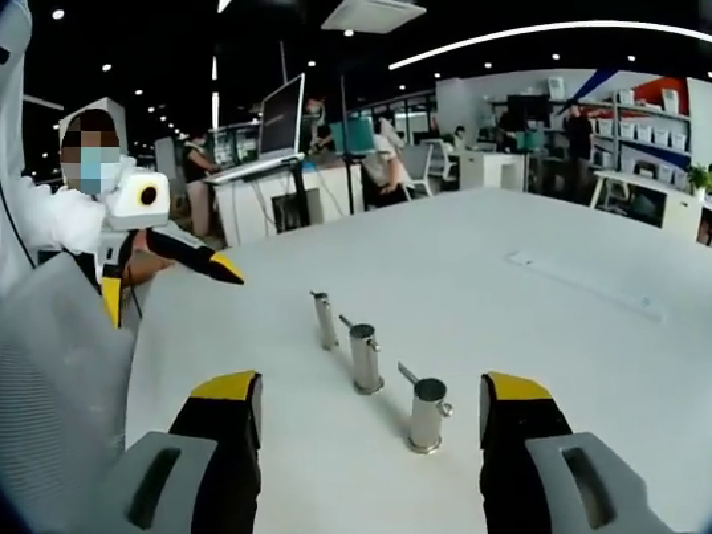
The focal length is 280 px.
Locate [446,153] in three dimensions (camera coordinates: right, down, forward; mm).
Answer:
(1166, -1458, 3299)

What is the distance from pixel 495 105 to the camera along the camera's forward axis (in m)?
4.288

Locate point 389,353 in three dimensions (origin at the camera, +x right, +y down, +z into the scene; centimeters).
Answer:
(3.3, 8.6, 27.1)

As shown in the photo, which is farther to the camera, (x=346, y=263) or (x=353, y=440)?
(x=346, y=263)

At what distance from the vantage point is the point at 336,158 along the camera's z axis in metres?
2.122

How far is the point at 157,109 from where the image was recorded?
362.6 cm

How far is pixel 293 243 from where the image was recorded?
598mm

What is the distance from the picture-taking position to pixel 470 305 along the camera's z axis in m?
0.328

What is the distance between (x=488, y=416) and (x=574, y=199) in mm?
4488

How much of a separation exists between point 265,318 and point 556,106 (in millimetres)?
5456

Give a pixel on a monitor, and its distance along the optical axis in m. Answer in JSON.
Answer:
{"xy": [283, 114], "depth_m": 0.773}

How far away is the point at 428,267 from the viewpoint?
1.434 ft

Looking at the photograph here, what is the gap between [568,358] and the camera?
21.3 cm

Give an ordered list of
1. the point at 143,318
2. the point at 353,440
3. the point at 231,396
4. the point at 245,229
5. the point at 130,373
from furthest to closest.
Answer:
1. the point at 245,229
2. the point at 143,318
3. the point at 130,373
4. the point at 353,440
5. the point at 231,396

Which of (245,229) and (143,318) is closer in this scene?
(143,318)

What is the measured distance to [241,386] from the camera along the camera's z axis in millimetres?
89

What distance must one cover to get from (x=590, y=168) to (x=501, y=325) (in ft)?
14.144

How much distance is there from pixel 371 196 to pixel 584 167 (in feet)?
10.723
